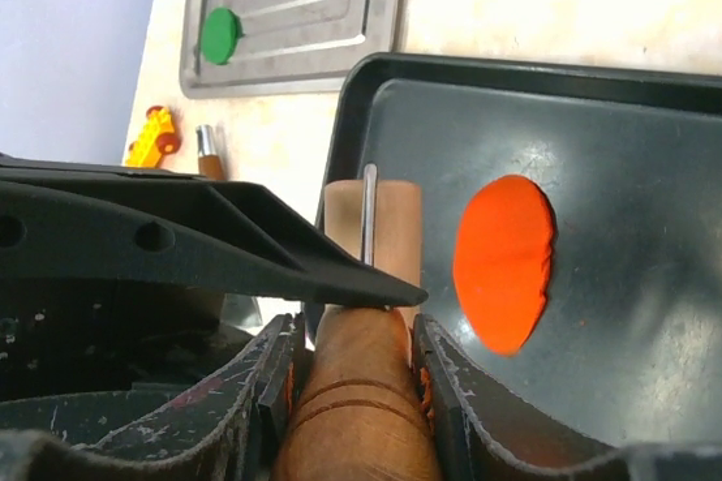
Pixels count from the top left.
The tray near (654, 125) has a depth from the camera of 30.8 centimeters.
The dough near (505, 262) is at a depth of 36.8 centimeters.
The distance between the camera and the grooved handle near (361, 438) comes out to 7.6 centimeters.
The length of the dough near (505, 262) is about 11.8 centimeters.
